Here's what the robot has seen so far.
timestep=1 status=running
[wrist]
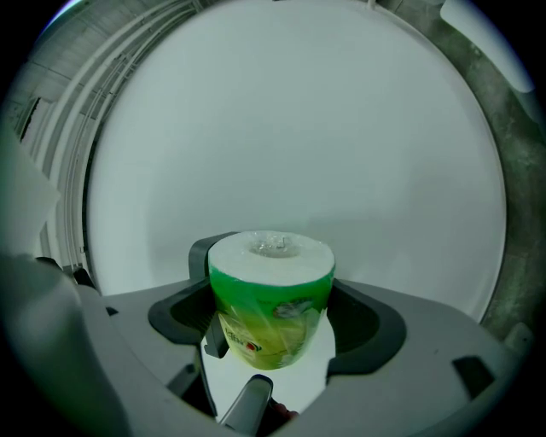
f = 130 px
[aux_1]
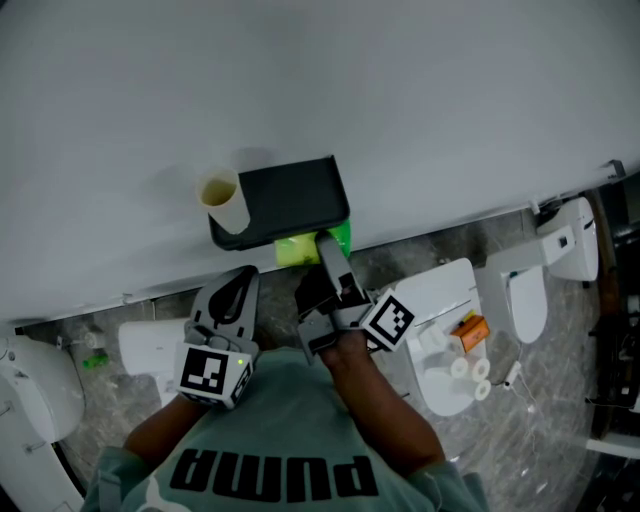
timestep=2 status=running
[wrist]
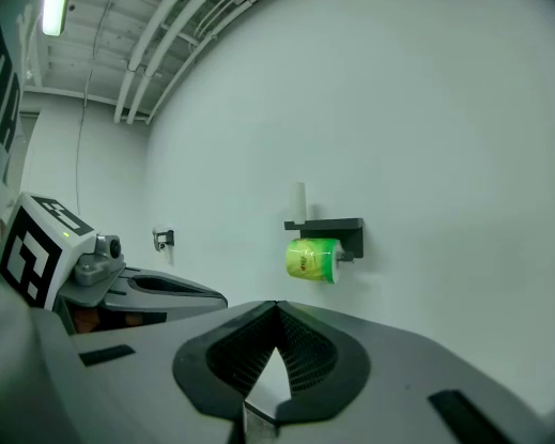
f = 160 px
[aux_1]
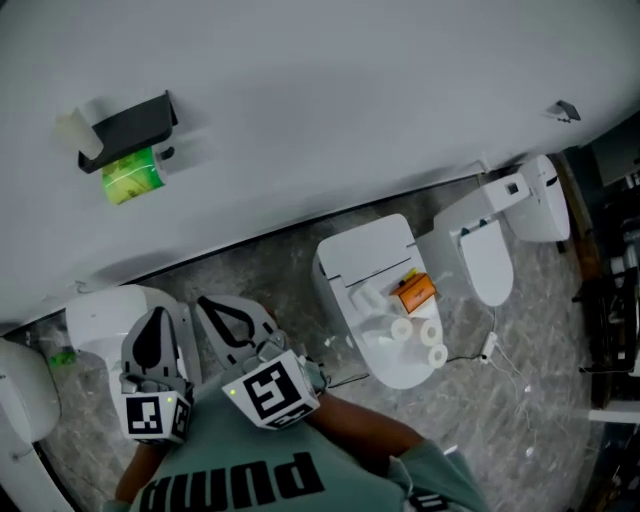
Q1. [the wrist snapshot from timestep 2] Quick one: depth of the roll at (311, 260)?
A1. The estimated depth of the roll at (311, 260) from the camera is 30.4 cm.

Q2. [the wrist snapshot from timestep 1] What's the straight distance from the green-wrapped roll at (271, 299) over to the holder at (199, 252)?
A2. Taking depth into account, the green-wrapped roll at (271, 299) and the holder at (199, 252) are 8.8 cm apart.

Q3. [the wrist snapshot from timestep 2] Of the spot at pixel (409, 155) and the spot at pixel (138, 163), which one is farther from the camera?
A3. Given the spot at pixel (138, 163) and the spot at pixel (409, 155), the farther one from the lens is the spot at pixel (138, 163).

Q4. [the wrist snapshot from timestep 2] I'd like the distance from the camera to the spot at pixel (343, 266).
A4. The spot at pixel (343, 266) appears at a camera distance of 37.7 cm.

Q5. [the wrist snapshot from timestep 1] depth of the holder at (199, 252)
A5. The holder at (199, 252) appears at a camera distance of 10.8 cm.

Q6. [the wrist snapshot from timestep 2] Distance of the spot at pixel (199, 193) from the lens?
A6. The camera is separated from the spot at pixel (199, 193) by 75.9 cm.

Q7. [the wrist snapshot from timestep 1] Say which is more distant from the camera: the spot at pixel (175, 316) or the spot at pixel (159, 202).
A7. Of the spot at pixel (175, 316) and the spot at pixel (159, 202), the one farther from the camera is the spot at pixel (159, 202).

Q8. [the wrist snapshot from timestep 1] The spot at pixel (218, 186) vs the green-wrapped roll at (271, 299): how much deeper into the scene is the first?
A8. The extra depth of the spot at pixel (218, 186) over the green-wrapped roll at (271, 299) is 14.8 cm.

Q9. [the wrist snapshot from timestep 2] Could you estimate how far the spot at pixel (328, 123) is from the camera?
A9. From the lens, the spot at pixel (328, 123) is about 38.3 cm away.

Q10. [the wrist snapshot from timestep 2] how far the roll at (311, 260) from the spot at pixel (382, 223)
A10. Taking depth into account, the roll at (311, 260) and the spot at pixel (382, 223) are 18.2 cm apart.

